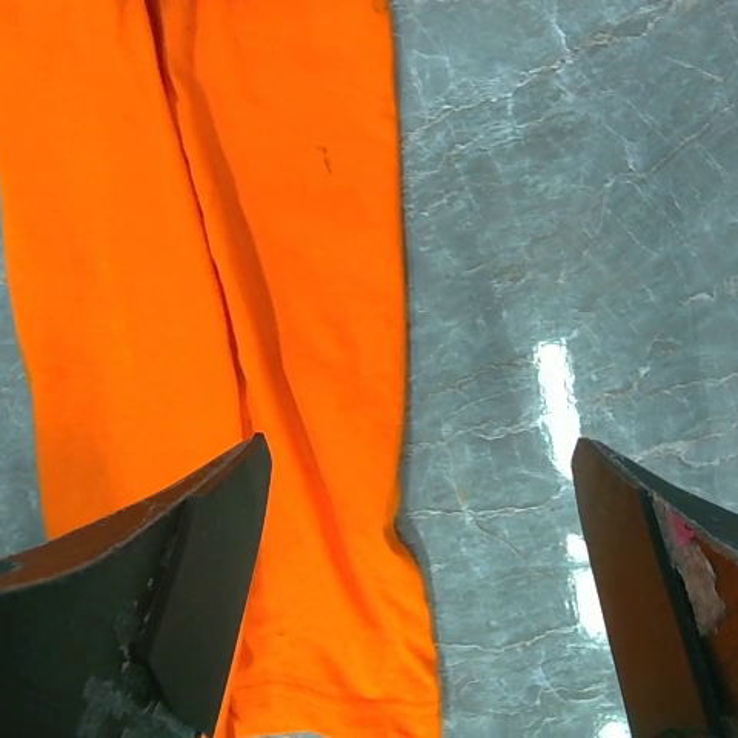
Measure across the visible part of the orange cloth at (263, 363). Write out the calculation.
Physical size ~ 19.3 cm
Edge pixels: (29, 380), (405, 354)
Apparent size = sqrt((405 - 29)**2 + (380 - 354)**2) = 377 px
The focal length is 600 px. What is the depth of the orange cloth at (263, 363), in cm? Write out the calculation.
Depth = focal length * physical size / apparent size = 600 * 19.3 / 377 = 30.7 cm
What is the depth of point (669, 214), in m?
0.282
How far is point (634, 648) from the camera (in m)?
0.107
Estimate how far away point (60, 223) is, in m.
0.290
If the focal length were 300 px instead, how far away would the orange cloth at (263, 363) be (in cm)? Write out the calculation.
Depth = focal length * physical size / apparent size = 300 * 19.3 / 377 = 15.4 cm
